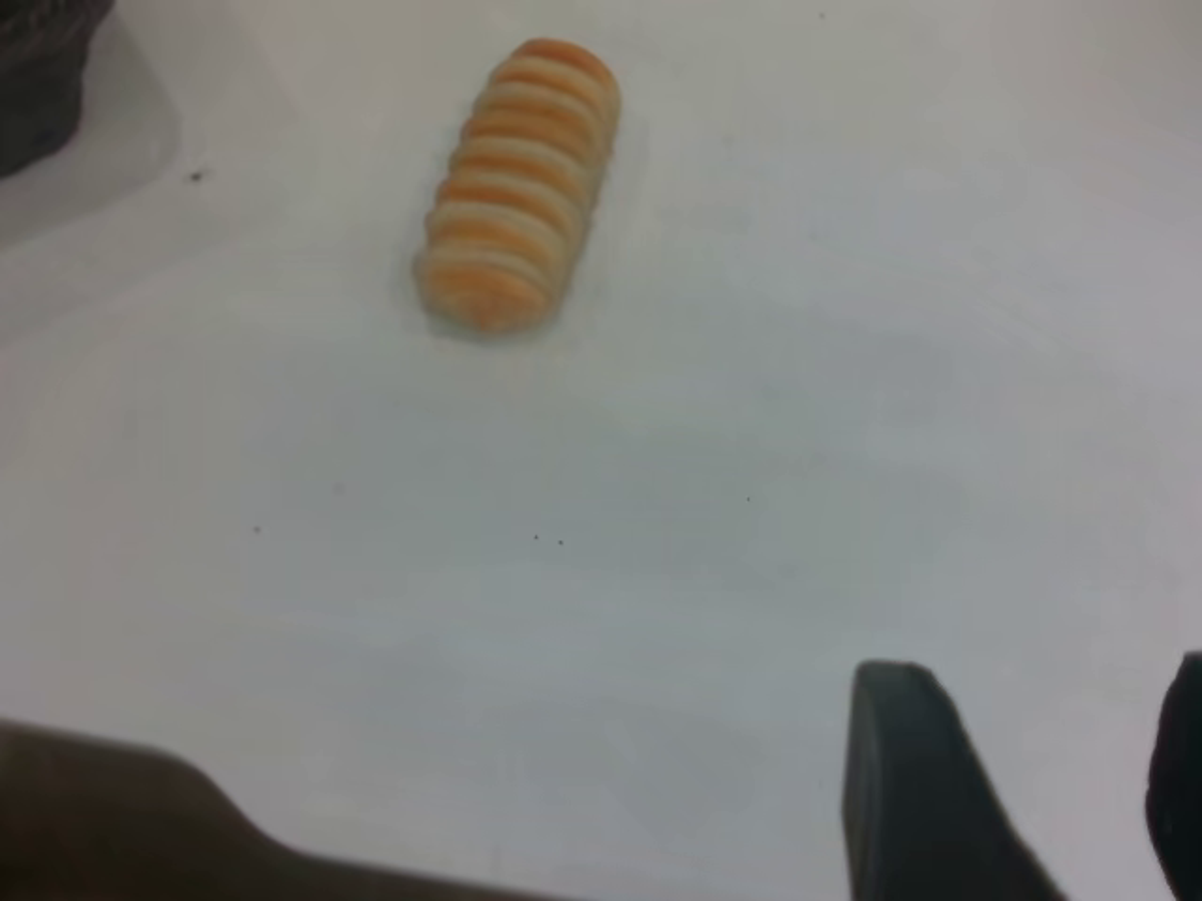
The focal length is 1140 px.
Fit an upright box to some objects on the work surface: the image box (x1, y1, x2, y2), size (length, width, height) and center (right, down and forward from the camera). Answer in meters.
orange striped bread roll: [417, 39, 620, 332]; [0.137, 0.061, 0.045]; [-0.032, -0.108, 0.486] m

